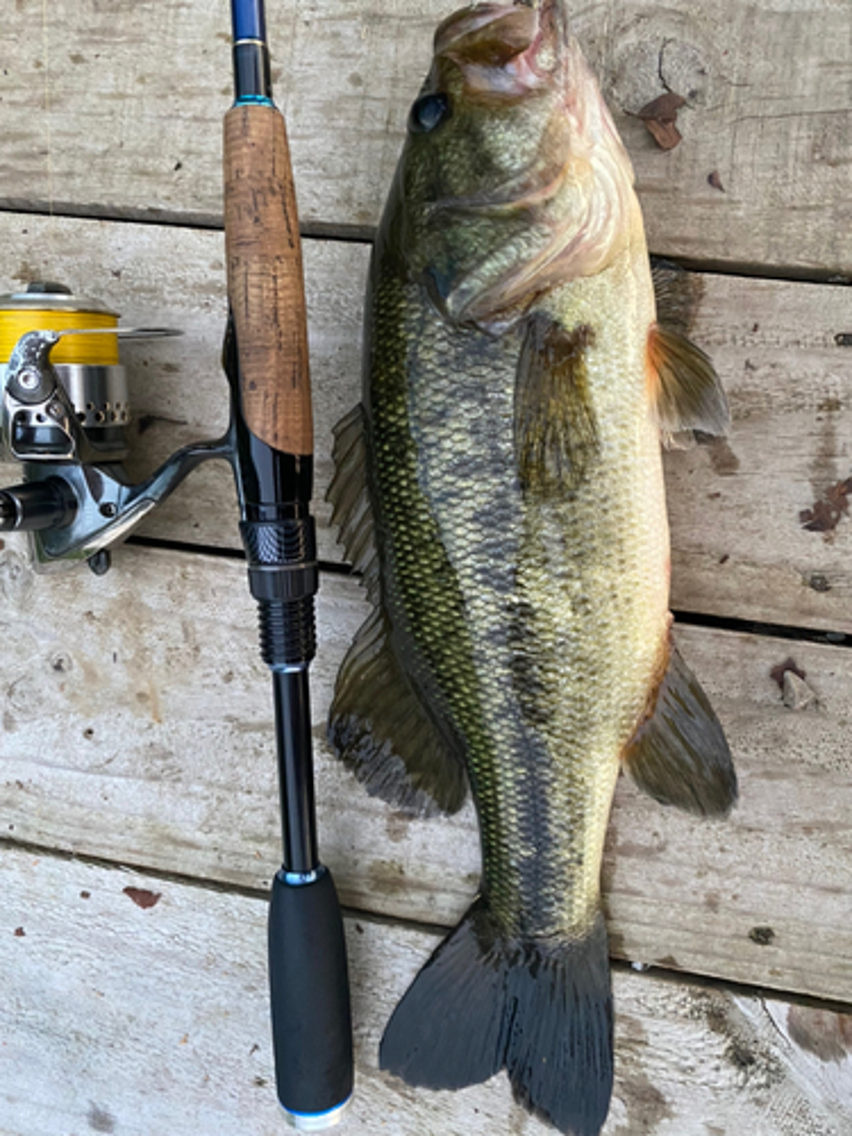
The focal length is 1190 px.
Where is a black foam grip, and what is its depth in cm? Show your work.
Pixel: (310, 996)
Endpoints: (303, 884), (316, 1112)
Apparent span = sqrt((316 - 303)^2 + (1112 - 884)^2) = 228 px
Real span: about 8.7 cm
Distance = focal length * real span / apparent span = 1190 * 8.7 / 228 = 45.4 cm
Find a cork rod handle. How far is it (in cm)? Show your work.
Pixel: (266, 278)
Endpoints: (248, 105), (285, 450)
Apparent span = sqrt((285 - 248)^2 + (450 - 105)^2) = 347 px
Real span: about 12.0 cm
Distance = focal length * real span / apparent span = 1190 * 12.0 / 347 = 41.2 cm
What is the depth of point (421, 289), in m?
0.402
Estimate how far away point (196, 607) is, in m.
0.505
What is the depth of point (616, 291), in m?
0.397
